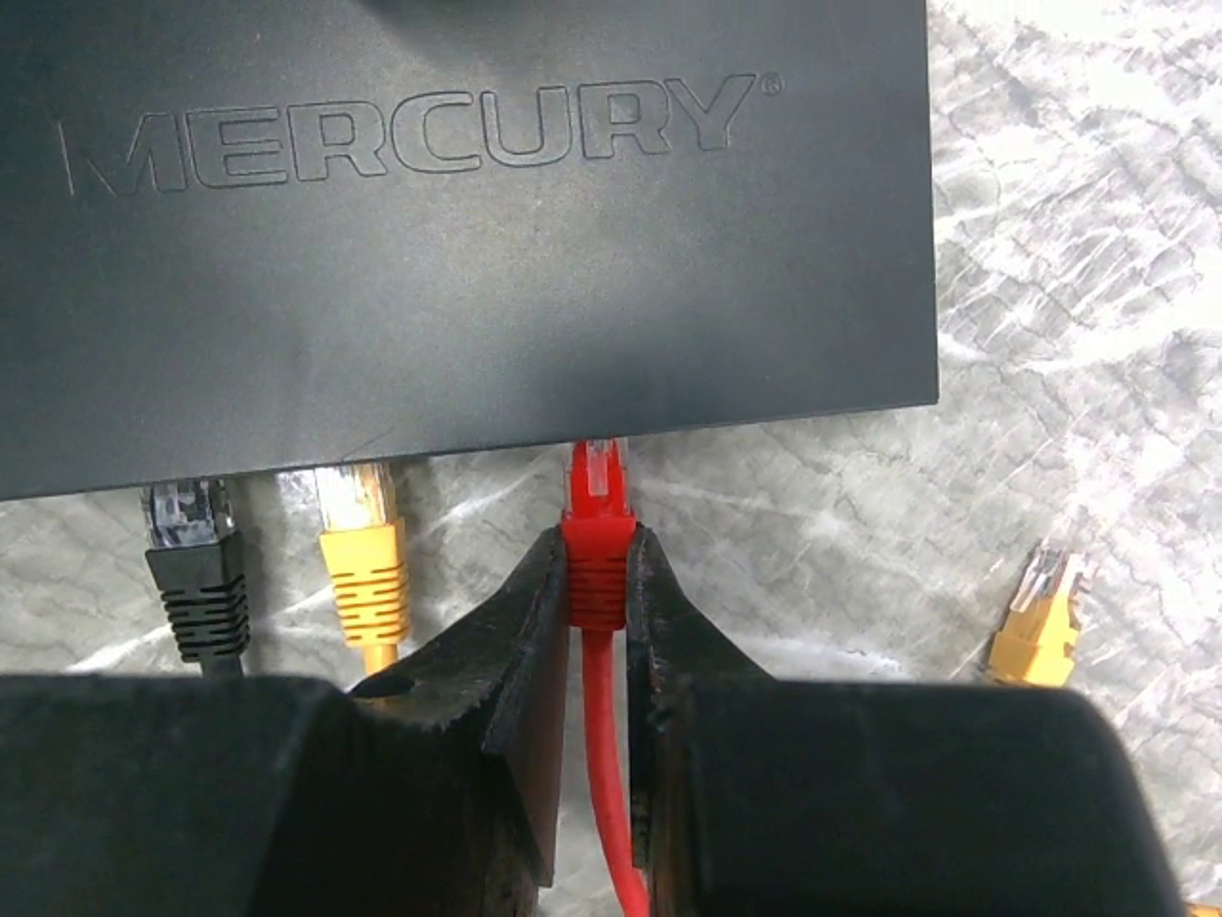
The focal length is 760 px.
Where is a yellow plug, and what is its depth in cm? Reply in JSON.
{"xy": [363, 539], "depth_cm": 13.1}
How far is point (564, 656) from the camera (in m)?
0.122
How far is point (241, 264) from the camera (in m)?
0.116
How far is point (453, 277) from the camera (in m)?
0.119
